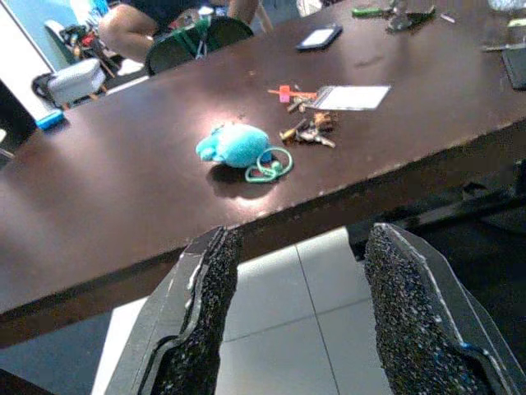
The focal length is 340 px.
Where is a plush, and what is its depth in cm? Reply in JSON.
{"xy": [236, 144], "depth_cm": 38.3}
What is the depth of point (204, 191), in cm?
38.9
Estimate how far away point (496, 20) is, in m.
0.474
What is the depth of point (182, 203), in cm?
38.3
